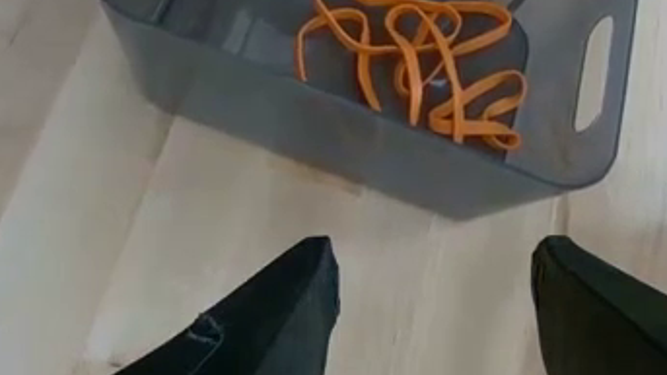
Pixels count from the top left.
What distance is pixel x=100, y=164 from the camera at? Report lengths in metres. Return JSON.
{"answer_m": 0.264}
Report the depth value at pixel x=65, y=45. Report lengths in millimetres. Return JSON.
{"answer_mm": 276}
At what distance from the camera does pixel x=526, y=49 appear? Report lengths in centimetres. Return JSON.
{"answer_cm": 32.2}
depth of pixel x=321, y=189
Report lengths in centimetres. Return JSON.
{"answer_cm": 28.0}
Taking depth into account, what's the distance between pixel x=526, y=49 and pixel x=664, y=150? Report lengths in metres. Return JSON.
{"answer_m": 0.094}
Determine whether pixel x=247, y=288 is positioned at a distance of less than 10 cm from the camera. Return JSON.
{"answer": true}
